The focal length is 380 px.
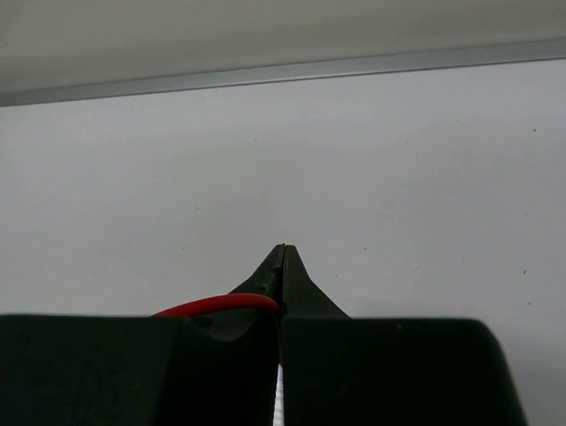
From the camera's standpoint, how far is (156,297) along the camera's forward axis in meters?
0.31

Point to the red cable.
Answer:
(219, 305)

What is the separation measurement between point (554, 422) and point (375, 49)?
322 millimetres

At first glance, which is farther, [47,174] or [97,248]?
[47,174]

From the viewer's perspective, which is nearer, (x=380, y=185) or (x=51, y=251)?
(x=380, y=185)

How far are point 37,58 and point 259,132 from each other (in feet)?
0.97

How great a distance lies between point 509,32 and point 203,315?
1.212ft

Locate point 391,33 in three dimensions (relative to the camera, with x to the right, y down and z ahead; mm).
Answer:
(100, -166, 338)

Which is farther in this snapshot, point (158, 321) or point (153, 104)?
point (153, 104)

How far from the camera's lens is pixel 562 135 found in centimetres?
26.9

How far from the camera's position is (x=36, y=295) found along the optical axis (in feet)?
1.13

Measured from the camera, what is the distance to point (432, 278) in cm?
25.3

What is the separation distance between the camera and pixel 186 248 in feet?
1.05

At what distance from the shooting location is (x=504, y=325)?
22.9cm

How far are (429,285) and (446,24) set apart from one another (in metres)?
0.23

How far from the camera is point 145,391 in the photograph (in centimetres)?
3.1

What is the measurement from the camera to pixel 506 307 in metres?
0.23

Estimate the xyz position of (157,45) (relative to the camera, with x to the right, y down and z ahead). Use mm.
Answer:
(-132, -176, 396)
